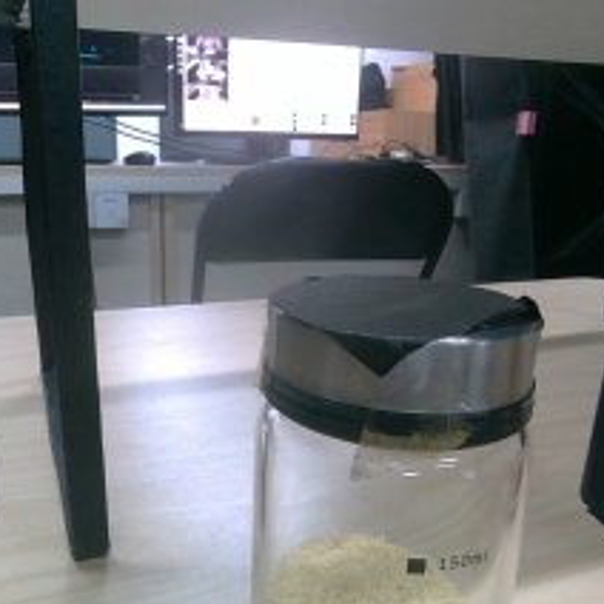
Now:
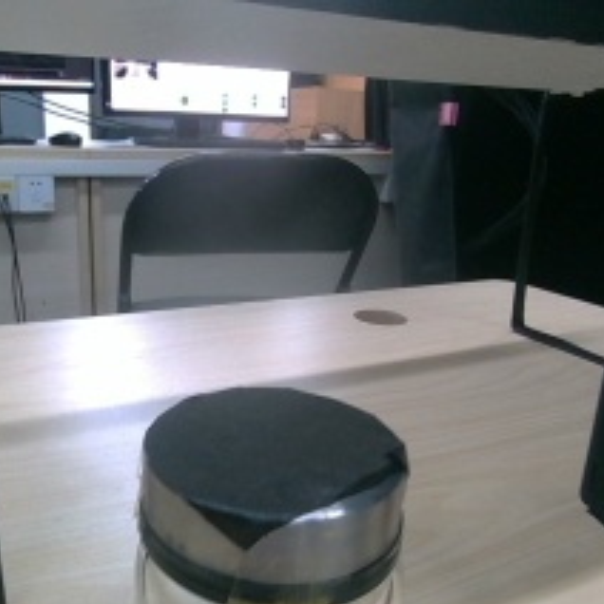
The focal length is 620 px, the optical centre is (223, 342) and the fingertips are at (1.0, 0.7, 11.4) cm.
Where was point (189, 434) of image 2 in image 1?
[314, 285]
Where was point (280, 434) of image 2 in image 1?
[404, 284]
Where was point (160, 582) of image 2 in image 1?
[282, 448]
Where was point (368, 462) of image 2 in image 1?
[500, 309]
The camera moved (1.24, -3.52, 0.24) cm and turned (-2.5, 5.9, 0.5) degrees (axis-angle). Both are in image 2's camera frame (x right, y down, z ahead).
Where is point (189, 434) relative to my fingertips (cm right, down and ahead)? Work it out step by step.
In image 1: (314, 285)
Lens distortion: small
Without the rotation = (314, 285) rotated by (2.5, -5.9, -0.5) degrees = (249, 258)
Disparity in y = 258 - 434 = -176 px
Pixels from centre = 258 - 342 = -84 px
Depth = (focal length * move down - pixels from centre * move ahead) / disparity = (620 * (-3.52) - (-84) * 0.24) / (-176) = (-2182.4 - (-20.16)) / (-176) = -2162.24 / (-176) = 12.3 cm
Right of the camera = (x - centre x) * depth / focal length = (189 - 223) * 12.3 / 620 = -0.7 cm
Down from the camera = (y - centre y) * depth / focal length = (434 - 342) * 12.3 / 620 = 1.8 cm
From the fingertips = (right, down, depth) - fingertips = (-0.7, 1.8, 12.3) - (1.0, 0.7, 11.4) = (-1.7, 1.1, 0.9) cm
If I closed now, would that point be between the fingertips? maybe
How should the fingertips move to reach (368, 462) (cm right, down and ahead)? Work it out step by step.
In image 1: (500, 309)
Lens distortion: small
Without the rotation = (500, 309) rotated by (2.5, -5.9, -0.5) degrees = (427, 282)
Disparity in y = 282 - 462 = -180 px
Pixels from centre = 282 - 342 = -60 px
Depth = (focal length * move down - pixels from centre * move ahead) / disparity = (620 * (-3.52) - (-60) * 0.24) / (-180) = (-2182.4 - (-14.4)) / (-180) = -2168 / (-180) = 12.0 cm
Right of the camera = (x - centre x) * depth / focal length = (368 - 223) * 12.0 / 620 = 2.8 cm
Down from the camera = (y - centre y) * depth / focal length = (462 - 342) * 12.0 / 620 = 2.3 cm
From the fingertips = (right, down, depth) - fingertips = (2.8, 2.3, 12.0) - (1.0, 0.7, 11.4) = (1.8, 1.6, 0.6) cm
If I closed now, would that point be between the fingertips? maybe
